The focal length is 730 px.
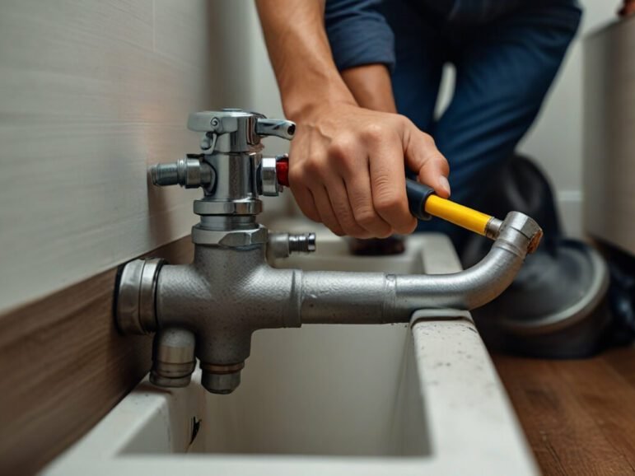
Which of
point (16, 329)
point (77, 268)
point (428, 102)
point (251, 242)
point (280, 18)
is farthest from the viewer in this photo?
point (428, 102)

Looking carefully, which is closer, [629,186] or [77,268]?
[77,268]

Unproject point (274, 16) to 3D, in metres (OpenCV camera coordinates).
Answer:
(-0.04, -0.22, 0.71)

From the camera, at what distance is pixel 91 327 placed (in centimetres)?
48

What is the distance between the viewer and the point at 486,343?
1.15 metres

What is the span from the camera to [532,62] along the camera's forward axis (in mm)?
1104

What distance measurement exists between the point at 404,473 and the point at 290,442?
45 centimetres

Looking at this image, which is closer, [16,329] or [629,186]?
[16,329]

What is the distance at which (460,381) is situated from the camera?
41 centimetres

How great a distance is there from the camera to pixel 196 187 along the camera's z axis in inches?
22.0

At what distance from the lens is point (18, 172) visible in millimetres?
385

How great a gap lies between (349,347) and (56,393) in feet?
1.27

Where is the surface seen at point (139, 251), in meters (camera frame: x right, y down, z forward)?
(-0.14, 0.01, 0.56)

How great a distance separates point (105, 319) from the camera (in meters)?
0.50

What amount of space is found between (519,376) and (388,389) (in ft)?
1.18

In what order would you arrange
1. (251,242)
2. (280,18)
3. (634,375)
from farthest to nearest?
(634,375)
(280,18)
(251,242)

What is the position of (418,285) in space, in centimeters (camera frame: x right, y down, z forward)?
(8, 4, 55)

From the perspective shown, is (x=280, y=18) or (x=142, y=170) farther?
(x=280, y=18)

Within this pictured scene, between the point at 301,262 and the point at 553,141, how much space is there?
0.86 meters

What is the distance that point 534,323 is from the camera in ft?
3.59

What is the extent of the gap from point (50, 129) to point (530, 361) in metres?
0.86

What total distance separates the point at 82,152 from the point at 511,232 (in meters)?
0.30

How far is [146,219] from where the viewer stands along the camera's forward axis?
1.89 ft
